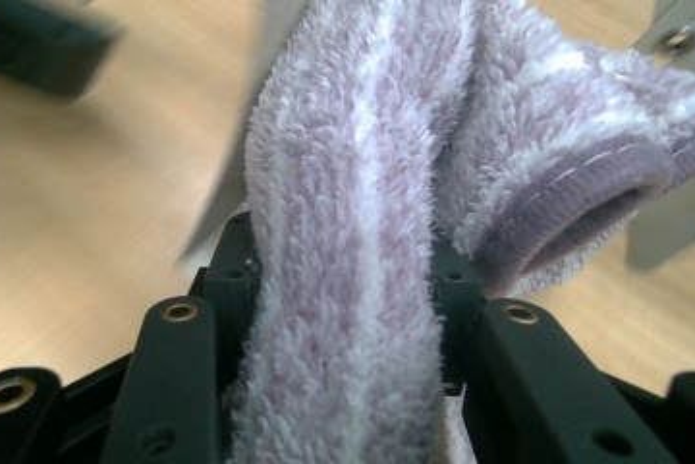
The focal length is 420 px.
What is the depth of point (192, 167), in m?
0.139
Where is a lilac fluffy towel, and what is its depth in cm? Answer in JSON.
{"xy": [361, 101], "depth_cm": 8.0}
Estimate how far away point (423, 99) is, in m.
0.088
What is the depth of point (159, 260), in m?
0.121
